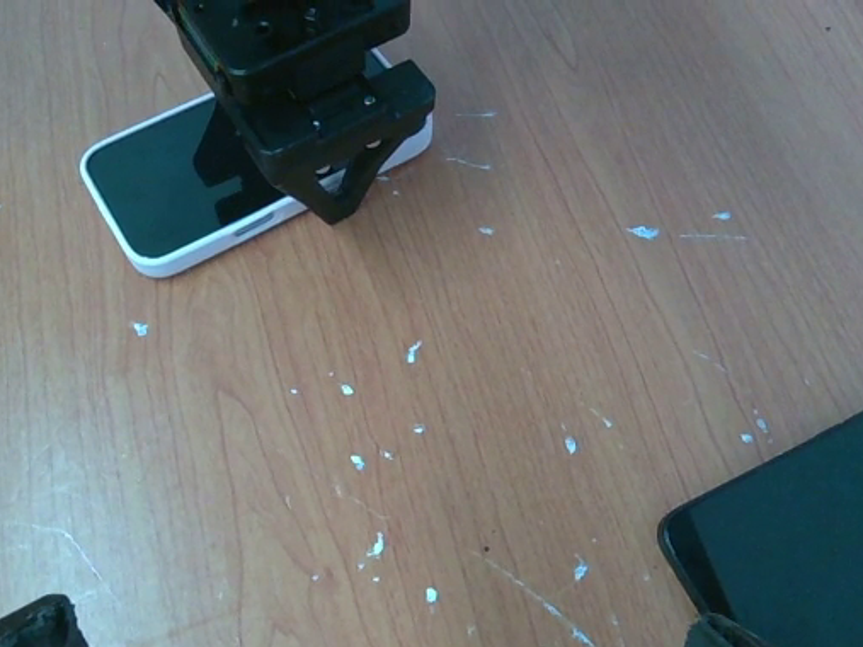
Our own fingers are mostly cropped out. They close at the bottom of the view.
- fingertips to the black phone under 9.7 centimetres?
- No.
